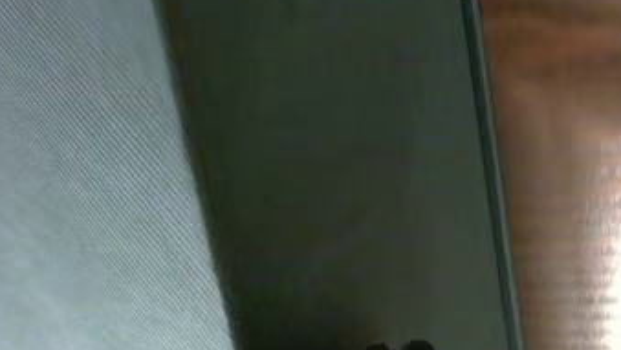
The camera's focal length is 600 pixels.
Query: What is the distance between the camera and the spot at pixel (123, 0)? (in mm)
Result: Around 83mm
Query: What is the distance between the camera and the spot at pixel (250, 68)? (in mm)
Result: Around 89mm
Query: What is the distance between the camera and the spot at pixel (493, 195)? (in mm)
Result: Around 132mm
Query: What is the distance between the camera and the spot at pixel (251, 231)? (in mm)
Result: Around 87mm
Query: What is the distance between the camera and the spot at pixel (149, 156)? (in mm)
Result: Around 88mm
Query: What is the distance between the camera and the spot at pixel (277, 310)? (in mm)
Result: Around 89mm
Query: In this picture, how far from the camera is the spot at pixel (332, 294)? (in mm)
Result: Around 96mm
